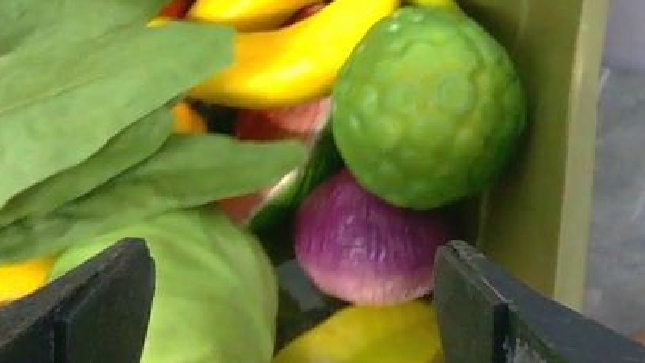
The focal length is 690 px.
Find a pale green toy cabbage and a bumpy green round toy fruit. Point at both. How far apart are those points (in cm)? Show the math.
Pale green toy cabbage: pixel (204, 324), depth ≈ 23.8 cm
Bumpy green round toy fruit: pixel (428, 106), depth ≈ 23.0 cm
Difference in the image plane ≈ 10.7 cm
Depth difference = 23.8 - 23.0 = 0.8 cm
Straight-line distance = sqrt(difference in the image plane^2 + depth difference^2) = sqrt(10.7^2 + 0.8^2) = 10.7 cm
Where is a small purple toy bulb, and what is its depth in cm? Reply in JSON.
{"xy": [366, 242], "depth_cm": 27.0}
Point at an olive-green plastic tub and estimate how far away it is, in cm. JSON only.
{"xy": [566, 79], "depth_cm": 21.1}
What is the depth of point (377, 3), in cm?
28.0
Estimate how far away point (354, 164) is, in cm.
25.4
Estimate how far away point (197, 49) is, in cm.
23.8
